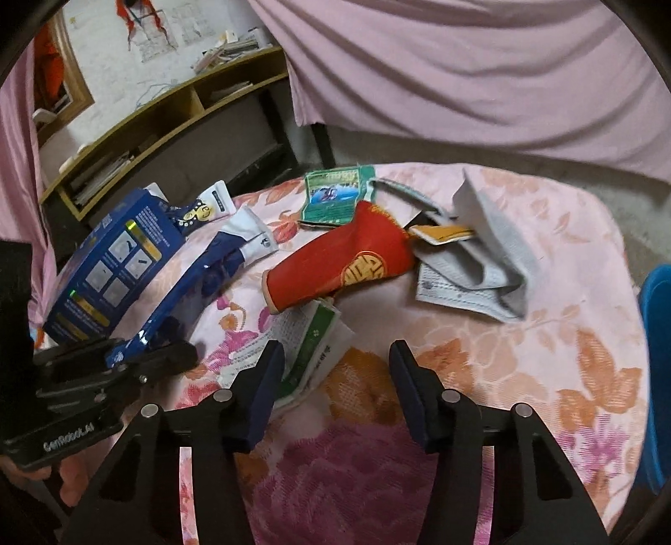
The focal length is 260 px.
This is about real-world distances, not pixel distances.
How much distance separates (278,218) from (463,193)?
0.519ft

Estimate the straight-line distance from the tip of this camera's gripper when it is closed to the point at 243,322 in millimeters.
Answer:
58

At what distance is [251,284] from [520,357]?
0.548ft

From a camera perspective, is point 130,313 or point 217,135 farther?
point 217,135

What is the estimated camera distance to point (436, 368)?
10.7 cm

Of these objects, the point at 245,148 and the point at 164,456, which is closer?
the point at 164,456

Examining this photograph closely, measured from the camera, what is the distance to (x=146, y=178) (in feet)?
2.660

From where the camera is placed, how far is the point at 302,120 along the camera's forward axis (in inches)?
38.52

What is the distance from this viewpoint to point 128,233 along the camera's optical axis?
0.605 ft

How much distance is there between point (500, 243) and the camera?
98 mm

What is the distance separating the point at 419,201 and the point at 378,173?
6.2 cm

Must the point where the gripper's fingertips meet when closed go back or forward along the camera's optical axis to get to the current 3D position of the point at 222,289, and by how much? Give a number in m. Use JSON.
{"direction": "forward", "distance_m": 0.039}

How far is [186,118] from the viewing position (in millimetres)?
663

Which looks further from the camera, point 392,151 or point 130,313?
point 392,151

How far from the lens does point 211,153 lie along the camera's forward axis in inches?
40.46

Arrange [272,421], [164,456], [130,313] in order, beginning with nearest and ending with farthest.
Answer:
[164,456], [272,421], [130,313]

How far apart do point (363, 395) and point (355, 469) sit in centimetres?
3.4

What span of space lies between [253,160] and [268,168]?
96 millimetres

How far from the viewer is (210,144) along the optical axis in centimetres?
100.2

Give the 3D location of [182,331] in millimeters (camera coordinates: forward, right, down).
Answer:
(143, -96, 34)

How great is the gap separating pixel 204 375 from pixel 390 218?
135 mm

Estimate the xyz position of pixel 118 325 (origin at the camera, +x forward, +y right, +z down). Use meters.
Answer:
(0.190, -0.215, 0.047)

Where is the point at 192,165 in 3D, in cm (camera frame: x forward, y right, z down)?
(96.9, -64.1, -52.0)

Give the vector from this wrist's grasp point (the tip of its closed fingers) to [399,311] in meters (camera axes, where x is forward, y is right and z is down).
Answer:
(0.007, 0.035, -0.019)

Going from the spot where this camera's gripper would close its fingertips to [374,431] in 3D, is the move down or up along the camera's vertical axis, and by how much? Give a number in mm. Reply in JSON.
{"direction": "down", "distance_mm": 27}

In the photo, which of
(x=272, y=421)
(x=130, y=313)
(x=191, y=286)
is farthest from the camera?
(x=130, y=313)

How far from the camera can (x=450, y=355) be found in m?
0.111
